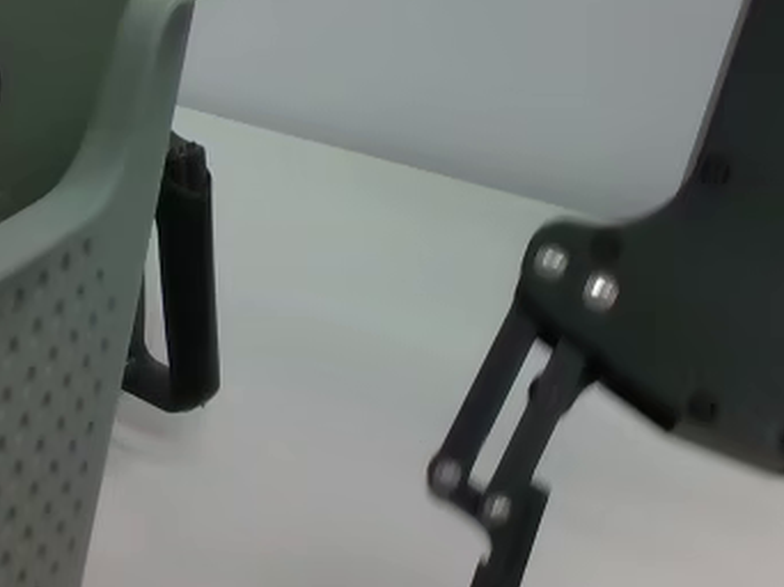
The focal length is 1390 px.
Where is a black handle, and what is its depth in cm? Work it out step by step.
Position in the image: (182, 384)
Endpoints: (166, 411), (210, 172)
Apparent size = sqrt((210 - 166)^2 + (411 - 172)^2) = 243 px
Physical size: about 8.0 cm
Depth = focal length * physical size / apparent size = 1390 * 8.0 / 243 = 45.8 cm
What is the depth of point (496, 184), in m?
0.84
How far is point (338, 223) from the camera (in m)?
0.72
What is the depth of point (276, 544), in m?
0.43
